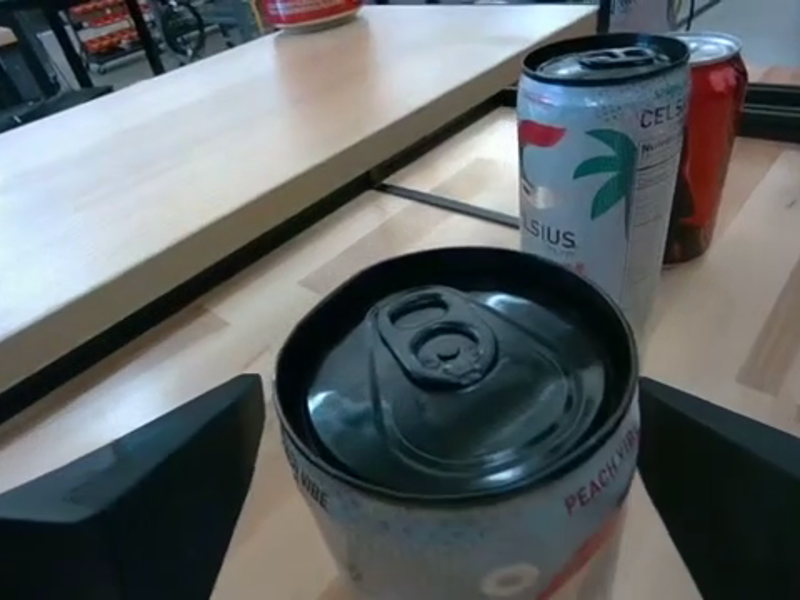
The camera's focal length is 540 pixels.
Rotate the picture so its right edge becomes the top. Is the red can at pixel (707, 142) now below or above the black-topped peach can at pixel (459, 424)?
Answer: above
If a robot used the red can at pixel (707, 142)'s position as its estimate of where the black-topped peach can at pixel (459, 424) is, which way would that estimate be off in the image, left or right?
Answer: right
Does the red can at pixel (707, 142) fall short of being as close to the camera as the black-topped peach can at pixel (459, 424)?
Answer: yes
If the red can at pixel (707, 142) and the black-topped peach can at pixel (459, 424) were towed in a line straight toward the camera, would the black-topped peach can at pixel (459, 424) be in front?
Answer: yes
